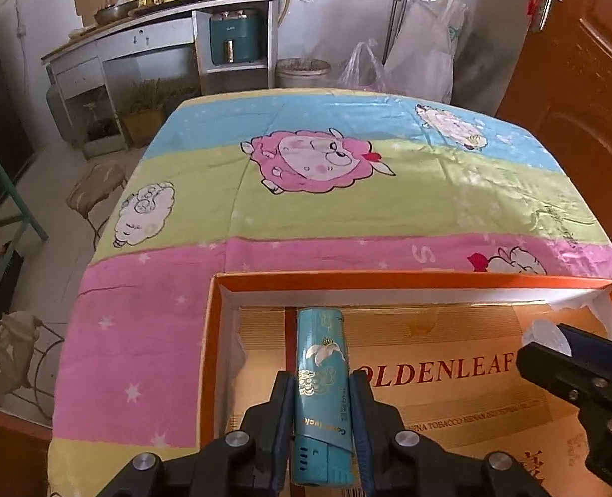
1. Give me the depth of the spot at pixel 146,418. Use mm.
126 mm.
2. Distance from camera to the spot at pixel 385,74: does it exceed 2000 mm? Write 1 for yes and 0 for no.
0
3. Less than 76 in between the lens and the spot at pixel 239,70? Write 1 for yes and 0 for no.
1
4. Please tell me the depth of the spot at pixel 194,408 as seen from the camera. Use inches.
5 in.
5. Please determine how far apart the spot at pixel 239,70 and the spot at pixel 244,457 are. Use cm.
157 cm.
